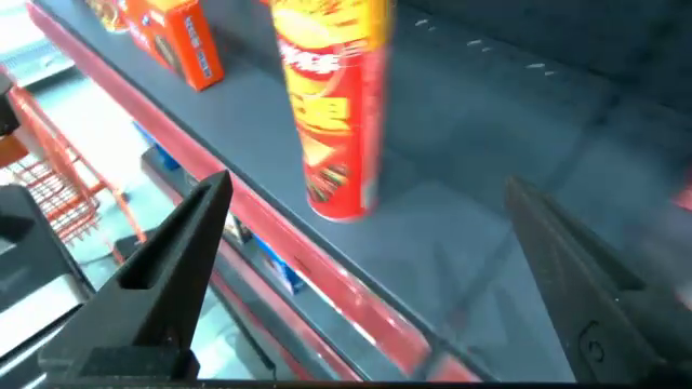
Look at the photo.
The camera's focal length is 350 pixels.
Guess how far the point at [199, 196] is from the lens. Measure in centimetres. 10.4 cm.
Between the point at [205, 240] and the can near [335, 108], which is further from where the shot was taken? The can near [335, 108].
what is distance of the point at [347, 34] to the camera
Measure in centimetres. 20.1 cm.
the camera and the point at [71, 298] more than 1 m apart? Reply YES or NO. NO.
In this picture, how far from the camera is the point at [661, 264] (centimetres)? 29.9 cm.
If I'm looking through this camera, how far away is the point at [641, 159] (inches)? 14.6 in.
